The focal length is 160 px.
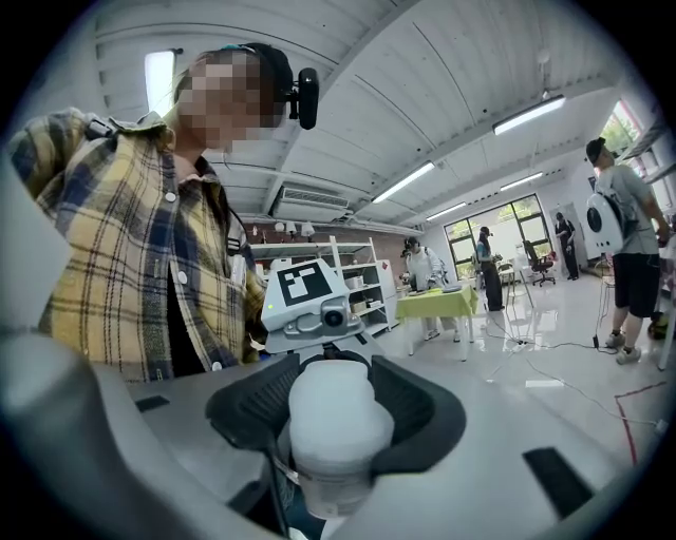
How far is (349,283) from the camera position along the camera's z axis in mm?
2890

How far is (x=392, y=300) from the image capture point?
3233mm

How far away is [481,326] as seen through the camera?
6.271 ft

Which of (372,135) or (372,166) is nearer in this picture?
(372,135)

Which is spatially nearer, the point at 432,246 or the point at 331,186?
the point at 331,186

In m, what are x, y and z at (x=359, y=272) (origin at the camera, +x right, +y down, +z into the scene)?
(0.463, -0.094, 3.393)

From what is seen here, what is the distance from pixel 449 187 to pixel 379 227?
196.2 cm

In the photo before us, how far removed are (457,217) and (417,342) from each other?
446.2 centimetres

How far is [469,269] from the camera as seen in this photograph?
4273 mm

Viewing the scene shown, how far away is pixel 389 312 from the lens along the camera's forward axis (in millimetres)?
3099

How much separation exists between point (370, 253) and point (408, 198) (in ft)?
5.710

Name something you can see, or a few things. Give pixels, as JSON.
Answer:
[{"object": "domed lid", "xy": [336, 406]}]

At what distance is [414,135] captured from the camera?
162.0 centimetres

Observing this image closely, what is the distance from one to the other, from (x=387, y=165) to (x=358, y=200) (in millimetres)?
1080

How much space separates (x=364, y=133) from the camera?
1566 mm

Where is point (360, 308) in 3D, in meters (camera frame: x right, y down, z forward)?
(0.392, 0.545, 2.719)

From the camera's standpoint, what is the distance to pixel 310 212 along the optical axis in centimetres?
272.1

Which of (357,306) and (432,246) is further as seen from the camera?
(432,246)
